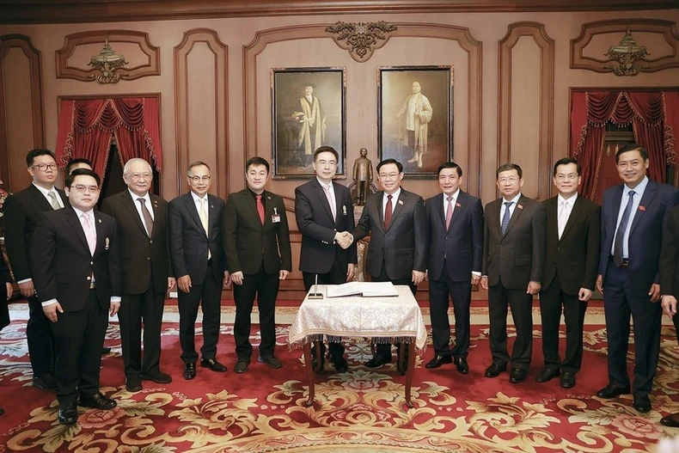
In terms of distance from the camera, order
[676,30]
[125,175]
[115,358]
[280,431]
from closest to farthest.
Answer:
[280,431] < [125,175] < [115,358] < [676,30]

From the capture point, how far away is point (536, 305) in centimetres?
602

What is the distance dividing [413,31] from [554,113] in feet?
7.06

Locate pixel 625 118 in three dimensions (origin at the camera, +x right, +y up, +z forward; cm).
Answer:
(370, 140, 611)

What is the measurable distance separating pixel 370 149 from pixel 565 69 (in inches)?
108

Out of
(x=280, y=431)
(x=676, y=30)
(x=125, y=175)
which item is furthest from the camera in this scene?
(x=676, y=30)

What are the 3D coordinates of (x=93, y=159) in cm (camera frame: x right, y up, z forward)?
(-340, 92, 650)

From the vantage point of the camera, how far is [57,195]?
3.45 meters

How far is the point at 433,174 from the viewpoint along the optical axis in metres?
6.30

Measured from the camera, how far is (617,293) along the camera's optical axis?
2.97 meters

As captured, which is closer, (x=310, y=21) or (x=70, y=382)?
(x=70, y=382)

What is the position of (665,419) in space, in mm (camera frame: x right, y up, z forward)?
(1851, -1098, 2676)

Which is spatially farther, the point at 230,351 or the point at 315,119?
the point at 315,119

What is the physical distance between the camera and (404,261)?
3.52 meters

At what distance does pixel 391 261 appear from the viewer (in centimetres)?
351

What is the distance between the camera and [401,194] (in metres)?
3.56

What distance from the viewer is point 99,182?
9.71 ft

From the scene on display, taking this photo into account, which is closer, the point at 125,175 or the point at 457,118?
the point at 125,175

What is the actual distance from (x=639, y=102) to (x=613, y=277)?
4.20 m

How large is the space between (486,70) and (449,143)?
3.46 ft

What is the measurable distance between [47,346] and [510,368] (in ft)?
11.0

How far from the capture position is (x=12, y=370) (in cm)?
360

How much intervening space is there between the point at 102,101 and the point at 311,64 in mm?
2904
